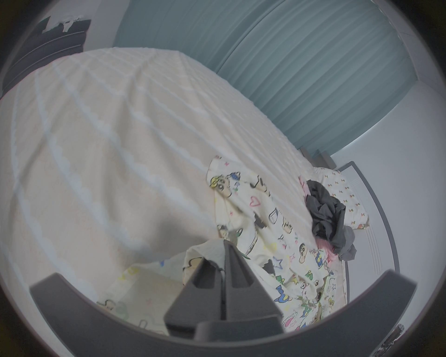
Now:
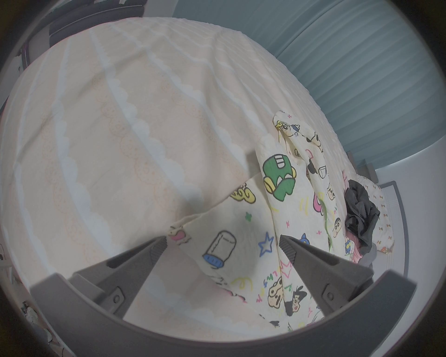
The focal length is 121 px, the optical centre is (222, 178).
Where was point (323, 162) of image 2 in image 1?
[272, 206]
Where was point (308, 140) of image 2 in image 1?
[252, 186]
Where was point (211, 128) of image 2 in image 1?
[126, 248]
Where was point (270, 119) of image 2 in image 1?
[203, 179]
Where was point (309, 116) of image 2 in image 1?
[254, 137]
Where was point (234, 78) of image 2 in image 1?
[152, 135]
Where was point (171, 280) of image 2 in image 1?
out of view
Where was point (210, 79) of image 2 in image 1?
[114, 161]
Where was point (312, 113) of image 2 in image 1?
[257, 130]
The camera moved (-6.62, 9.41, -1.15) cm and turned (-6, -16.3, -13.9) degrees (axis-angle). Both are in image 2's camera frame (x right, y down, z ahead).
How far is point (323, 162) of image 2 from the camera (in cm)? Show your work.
Match in image 1: (272, 206)
Lens distortion: too large to triangulate
Estimated depth ~ 19.8 cm
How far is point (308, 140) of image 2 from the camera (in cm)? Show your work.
Match in image 1: (252, 186)
Lens distortion: too large to triangulate
Estimated depth ~ 20.9 cm
